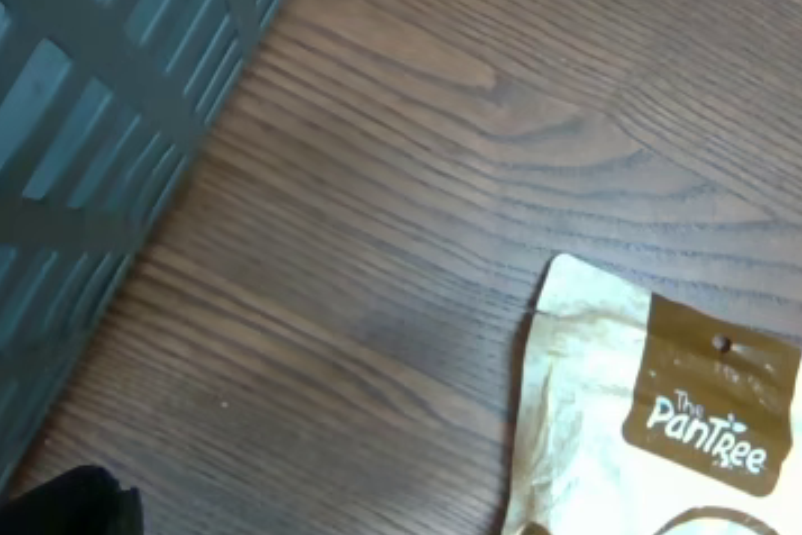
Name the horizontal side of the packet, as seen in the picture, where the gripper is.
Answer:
left
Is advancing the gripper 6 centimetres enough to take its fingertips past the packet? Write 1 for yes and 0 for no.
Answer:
0
